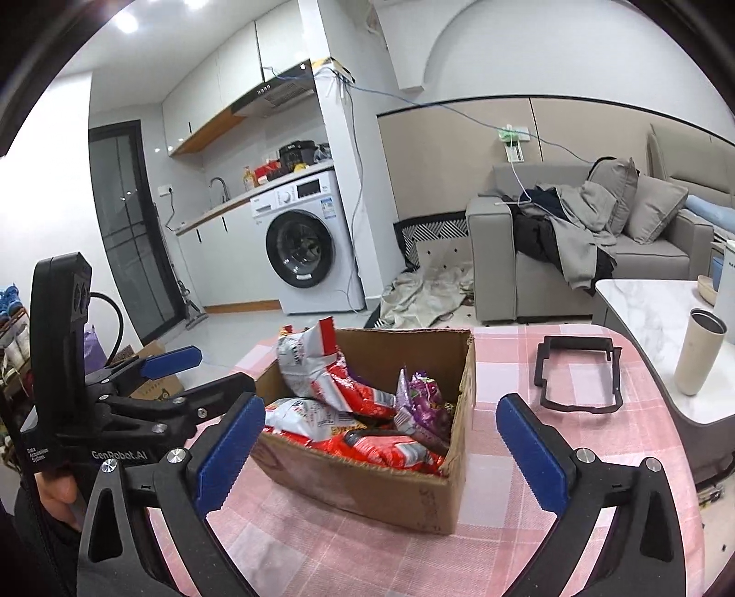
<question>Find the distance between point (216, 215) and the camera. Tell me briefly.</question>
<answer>The range from the camera to point (216, 215) is 2.09m.</answer>
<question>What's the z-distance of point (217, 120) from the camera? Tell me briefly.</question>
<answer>Point (217, 120) sits 1.77m from the camera.</answer>
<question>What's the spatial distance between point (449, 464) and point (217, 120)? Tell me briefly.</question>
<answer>A straight line from point (449, 464) to point (217, 120) would be 2.94m long.</answer>
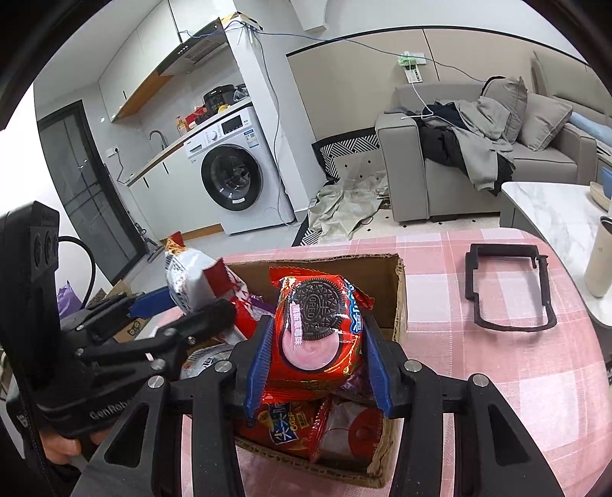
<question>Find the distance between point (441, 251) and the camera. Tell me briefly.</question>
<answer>The range from the camera to point (441, 251) is 0.34m.</answer>
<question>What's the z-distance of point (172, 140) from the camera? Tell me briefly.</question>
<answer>Point (172, 140) sits 2.08m from the camera.</answer>
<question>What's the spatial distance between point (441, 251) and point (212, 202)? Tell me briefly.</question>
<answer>A straight line from point (441, 251) to point (212, 202) would be 2.09m long.</answer>
